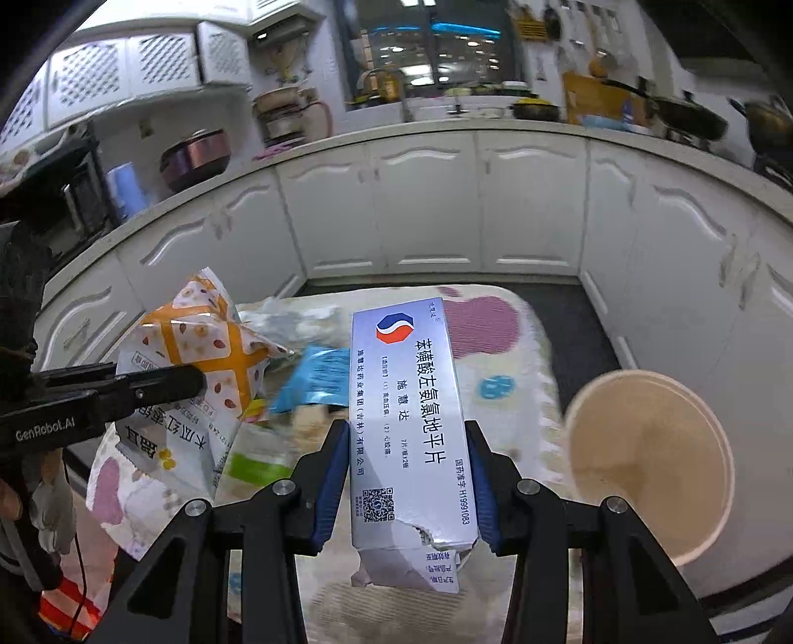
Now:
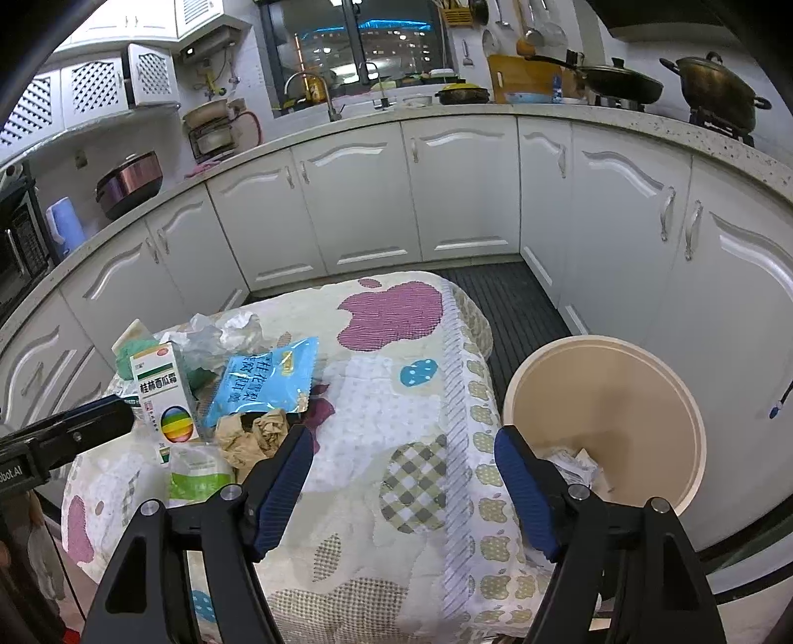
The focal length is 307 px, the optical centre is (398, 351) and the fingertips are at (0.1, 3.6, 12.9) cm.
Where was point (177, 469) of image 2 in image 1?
[240, 449]
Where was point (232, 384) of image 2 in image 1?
[310, 373]
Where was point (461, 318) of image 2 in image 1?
[537, 340]
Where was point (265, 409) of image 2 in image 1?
[346, 404]
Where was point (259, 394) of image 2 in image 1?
[340, 388]
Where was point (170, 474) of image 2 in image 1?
[232, 453]
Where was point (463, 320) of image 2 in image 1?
[538, 342]
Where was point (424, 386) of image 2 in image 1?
[501, 401]
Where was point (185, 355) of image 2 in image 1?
[263, 336]
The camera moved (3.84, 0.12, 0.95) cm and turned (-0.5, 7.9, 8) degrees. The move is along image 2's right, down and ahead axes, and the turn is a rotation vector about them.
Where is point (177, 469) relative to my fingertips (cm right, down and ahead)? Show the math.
Match in image 1: (240, 449)
Lens distortion: too large to triangulate
Estimated depth ≈ 18.7 cm
Right of the camera ≈ -18.0 cm
Down from the camera ≈ 9.6 cm
Offset = (right, down, depth) − fingertips = (-18.0, 9.6, 18.7) − (0.1, 3.6, 12.9) = (-18.1, 6.0, 5.8) cm
If I closed now, would that point be between the fingertips? no
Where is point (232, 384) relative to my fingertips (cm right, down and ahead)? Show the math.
Match in image 1: (310, 373)
Lens distortion: too large to triangulate
Estimated depth ≈ 24.0 cm
Right of the camera ≈ -14.6 cm
Down from the camera ≈ 2.9 cm
Offset = (right, down, depth) − fingertips = (-14.6, 2.9, 24.0) − (0.1, 3.6, 12.9) = (-14.7, -0.7, 11.1) cm
If I closed now, would that point be between the fingertips? no
